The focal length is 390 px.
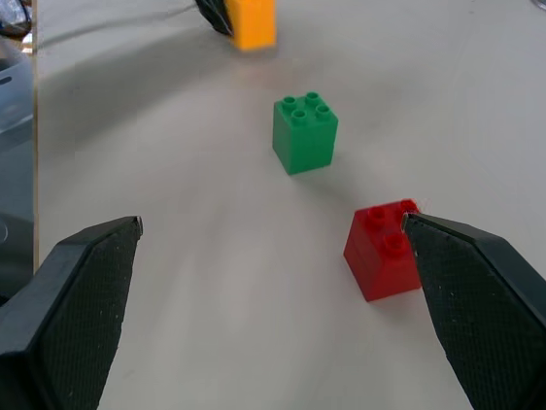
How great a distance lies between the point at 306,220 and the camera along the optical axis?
231 millimetres

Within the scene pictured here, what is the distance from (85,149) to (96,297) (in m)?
0.23

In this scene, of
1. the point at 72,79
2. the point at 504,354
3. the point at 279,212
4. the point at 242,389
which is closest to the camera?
the point at 504,354

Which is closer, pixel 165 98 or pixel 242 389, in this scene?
pixel 242 389

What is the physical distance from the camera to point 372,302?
0.20 metres

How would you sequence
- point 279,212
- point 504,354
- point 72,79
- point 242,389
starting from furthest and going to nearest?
point 72,79, point 279,212, point 242,389, point 504,354

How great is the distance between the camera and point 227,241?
222 mm

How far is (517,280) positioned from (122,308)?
0.08 metres

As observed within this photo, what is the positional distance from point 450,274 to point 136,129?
0.26 meters

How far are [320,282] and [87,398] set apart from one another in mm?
149

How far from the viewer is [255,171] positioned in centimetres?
25.8

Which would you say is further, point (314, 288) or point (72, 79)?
point (72, 79)

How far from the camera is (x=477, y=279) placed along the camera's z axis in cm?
7.4

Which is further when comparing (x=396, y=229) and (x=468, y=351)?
(x=396, y=229)

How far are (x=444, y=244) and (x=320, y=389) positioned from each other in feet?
0.36

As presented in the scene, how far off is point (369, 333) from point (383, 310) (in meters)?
0.01

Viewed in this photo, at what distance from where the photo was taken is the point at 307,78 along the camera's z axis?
0.33 metres

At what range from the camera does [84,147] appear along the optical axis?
27.1 cm

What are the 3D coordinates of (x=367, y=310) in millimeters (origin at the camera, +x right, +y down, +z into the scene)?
(47, 52, 194)

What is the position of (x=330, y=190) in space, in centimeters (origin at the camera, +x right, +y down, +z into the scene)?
(3.7, -0.9, 24.8)

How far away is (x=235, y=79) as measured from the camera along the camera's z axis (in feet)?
1.07

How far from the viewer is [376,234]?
18.0cm

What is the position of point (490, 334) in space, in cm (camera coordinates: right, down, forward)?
(3.9, 2.3, 7.0)
